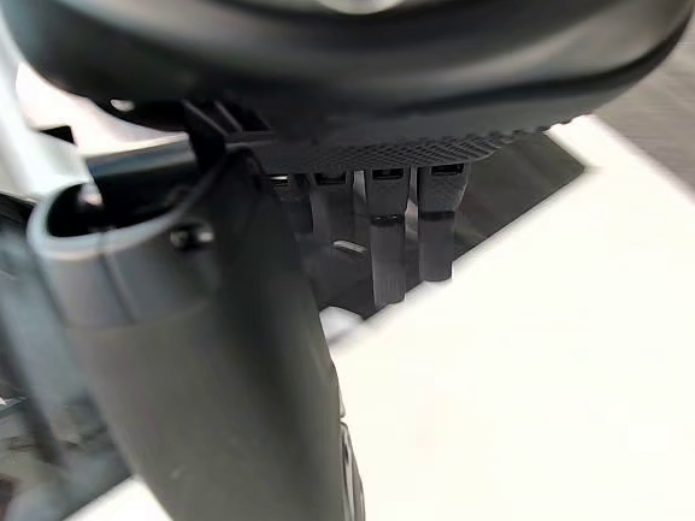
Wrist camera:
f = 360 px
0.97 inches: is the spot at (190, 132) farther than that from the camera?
yes
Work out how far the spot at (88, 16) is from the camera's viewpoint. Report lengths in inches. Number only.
1.6
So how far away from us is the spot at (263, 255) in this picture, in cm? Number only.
5.9
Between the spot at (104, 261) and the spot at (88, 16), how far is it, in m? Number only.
0.027
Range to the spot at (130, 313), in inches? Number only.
1.9
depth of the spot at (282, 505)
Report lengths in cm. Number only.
7.1
